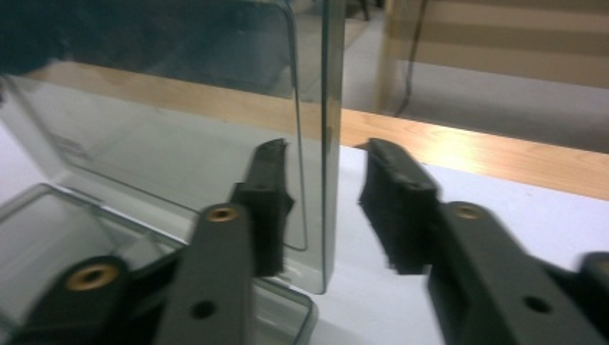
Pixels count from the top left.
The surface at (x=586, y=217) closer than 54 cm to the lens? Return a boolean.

True

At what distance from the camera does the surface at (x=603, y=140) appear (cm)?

Roughly 144.0 cm.

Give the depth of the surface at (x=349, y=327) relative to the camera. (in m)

0.170 m.

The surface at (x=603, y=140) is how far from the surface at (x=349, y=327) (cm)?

They're about 188.0 cm apart.

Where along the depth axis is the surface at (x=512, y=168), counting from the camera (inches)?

The camera is 11.6 in from the surface at (x=512, y=168).

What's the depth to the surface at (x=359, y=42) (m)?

That's 2.555 m.

